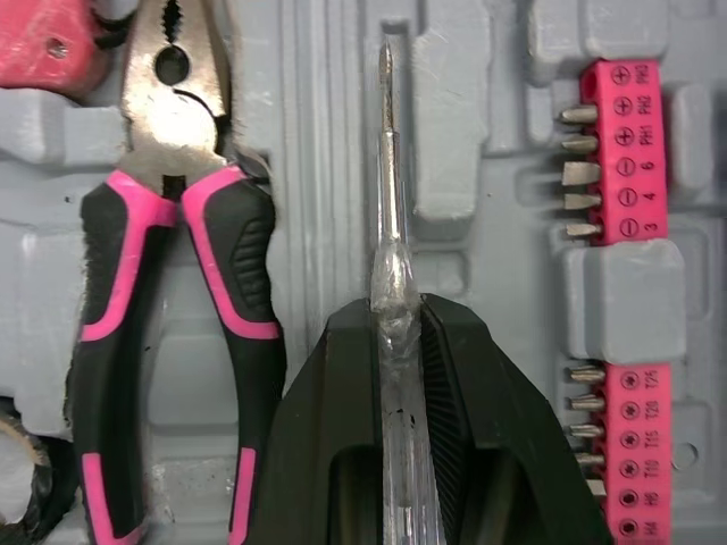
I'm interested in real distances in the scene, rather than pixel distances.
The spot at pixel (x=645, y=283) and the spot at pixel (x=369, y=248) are 7.1 cm apart.
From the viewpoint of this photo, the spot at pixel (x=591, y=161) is 11.8 cm away.
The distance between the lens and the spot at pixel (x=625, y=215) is 11.2 cm.
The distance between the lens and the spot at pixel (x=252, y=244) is 11.2 cm.
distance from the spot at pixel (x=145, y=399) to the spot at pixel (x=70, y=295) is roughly 3.5 cm
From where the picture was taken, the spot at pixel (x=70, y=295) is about 11.9 cm away.
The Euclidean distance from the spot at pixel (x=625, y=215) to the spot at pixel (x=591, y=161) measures 1.7 cm.
